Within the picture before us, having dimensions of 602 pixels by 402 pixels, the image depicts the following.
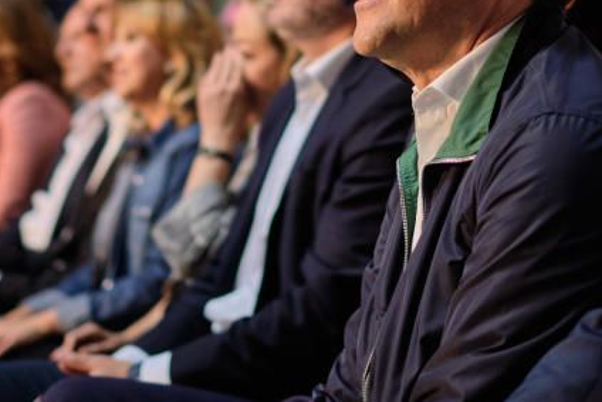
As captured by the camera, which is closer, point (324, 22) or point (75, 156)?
point (324, 22)

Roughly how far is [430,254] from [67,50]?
242 centimetres

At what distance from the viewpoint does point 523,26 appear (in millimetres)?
1830

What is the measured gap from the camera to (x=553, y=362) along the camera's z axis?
1.53m

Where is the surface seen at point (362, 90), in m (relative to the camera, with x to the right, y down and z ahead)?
(0.09, -0.17, 2.43)

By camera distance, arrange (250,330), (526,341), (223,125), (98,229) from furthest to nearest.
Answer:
(98,229), (223,125), (250,330), (526,341)

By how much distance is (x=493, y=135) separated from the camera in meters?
1.71

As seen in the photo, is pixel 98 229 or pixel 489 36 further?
pixel 98 229

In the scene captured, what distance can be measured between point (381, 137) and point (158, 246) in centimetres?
78

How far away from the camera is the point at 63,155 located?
3.86 metres

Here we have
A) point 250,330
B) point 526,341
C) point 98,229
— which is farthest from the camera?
point 98,229

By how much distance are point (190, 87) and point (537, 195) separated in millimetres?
1819

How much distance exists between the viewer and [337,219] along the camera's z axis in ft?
7.77

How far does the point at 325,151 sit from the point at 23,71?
196 centimetres

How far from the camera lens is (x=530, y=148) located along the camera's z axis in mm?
1651

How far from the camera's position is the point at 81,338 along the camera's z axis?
9.75 feet

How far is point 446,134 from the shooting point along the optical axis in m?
1.82

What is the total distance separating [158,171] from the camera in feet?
10.6

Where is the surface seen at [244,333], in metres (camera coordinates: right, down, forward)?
(-0.08, 0.20, 2.46)

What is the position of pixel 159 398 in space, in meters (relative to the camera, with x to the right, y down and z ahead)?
(-0.21, 0.29, 2.45)

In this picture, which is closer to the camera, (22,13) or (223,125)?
(223,125)

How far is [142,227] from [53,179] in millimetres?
668

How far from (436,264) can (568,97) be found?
0.22 meters
